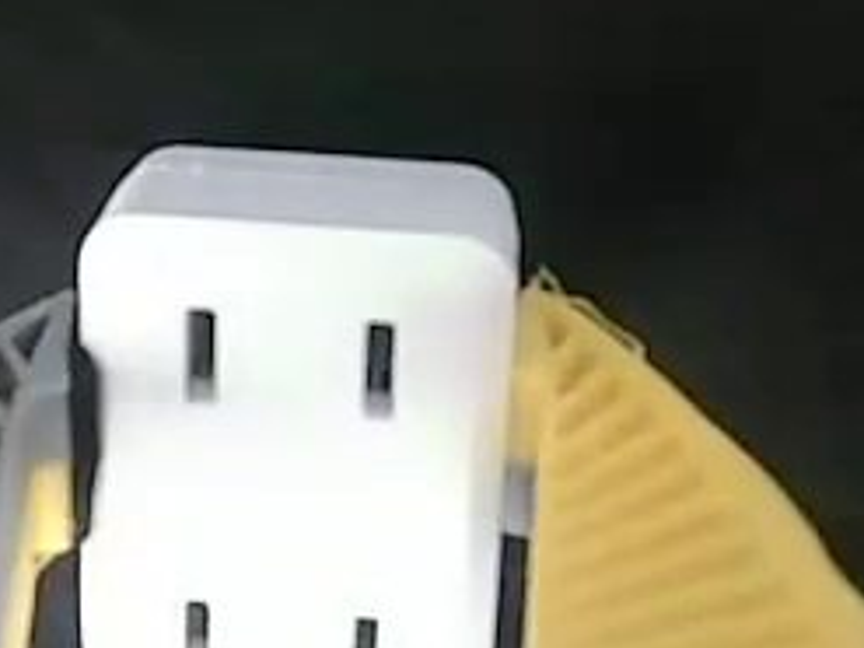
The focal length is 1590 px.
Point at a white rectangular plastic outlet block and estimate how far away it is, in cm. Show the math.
Position in the image: (295, 316)
Opposite edges: (95, 504), (497, 532)
Span in pixels = √((497 − 95)² + (532 − 504)²) = 403 px
Physical span ≈ 2.9 cm
Distance from the camera = focal length × physical span / span in pixels = 1590 × 2.9 / 403 = 11.4 cm
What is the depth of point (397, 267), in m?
0.108
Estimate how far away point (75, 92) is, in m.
0.133
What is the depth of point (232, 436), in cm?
11.3
